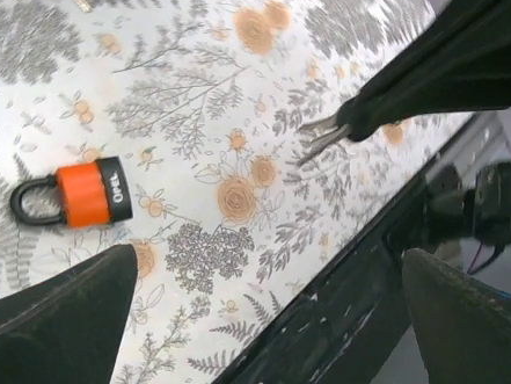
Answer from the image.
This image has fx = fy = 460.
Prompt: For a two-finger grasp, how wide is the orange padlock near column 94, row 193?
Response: About 4.0 centimeters across.

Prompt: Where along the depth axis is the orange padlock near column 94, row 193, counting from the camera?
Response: Around 30.2 centimeters.

